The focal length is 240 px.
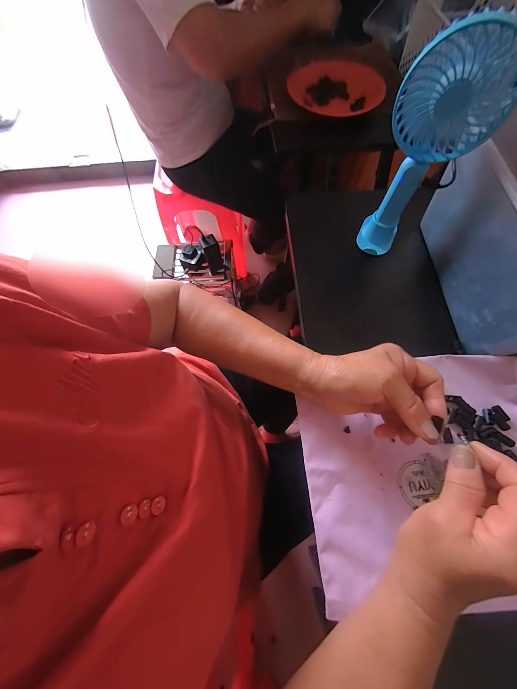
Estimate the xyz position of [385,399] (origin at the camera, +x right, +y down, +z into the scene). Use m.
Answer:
(0.119, 0.052, 0.226)

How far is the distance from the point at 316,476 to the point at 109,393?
0.23 m

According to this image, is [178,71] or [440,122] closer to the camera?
[440,122]

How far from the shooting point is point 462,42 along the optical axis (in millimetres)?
209

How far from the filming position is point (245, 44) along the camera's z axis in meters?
0.52

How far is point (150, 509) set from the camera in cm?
18.3

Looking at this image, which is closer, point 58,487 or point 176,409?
point 58,487

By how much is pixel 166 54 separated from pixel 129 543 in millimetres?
832

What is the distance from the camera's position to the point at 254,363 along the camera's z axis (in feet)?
0.93

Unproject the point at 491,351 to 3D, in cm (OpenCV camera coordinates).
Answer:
(26.9, 0.8, 27.7)

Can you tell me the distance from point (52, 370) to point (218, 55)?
0.76 metres

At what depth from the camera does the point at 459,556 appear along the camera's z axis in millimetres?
157

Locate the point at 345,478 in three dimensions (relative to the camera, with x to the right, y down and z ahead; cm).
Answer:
(9.7, 15.0, 26.7)

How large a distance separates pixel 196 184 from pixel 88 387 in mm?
853

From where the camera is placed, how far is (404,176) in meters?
0.30

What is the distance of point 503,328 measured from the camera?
260 millimetres

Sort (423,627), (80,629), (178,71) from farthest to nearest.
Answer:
(178,71) → (423,627) → (80,629)

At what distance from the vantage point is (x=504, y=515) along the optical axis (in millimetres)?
159

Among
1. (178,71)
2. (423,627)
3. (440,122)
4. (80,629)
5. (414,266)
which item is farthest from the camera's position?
(178,71)

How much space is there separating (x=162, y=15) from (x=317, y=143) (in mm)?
369

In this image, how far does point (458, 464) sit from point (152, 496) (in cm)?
24.6

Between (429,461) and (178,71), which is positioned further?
(178,71)

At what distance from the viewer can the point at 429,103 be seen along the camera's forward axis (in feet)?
0.80
